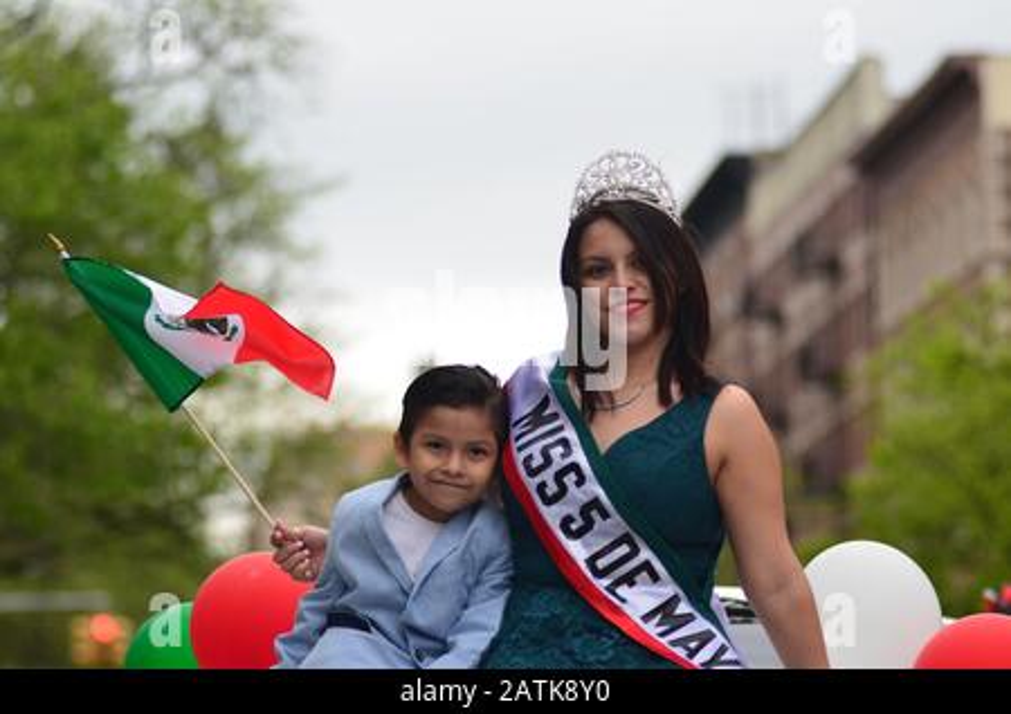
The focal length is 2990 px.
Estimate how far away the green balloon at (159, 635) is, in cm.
887.5
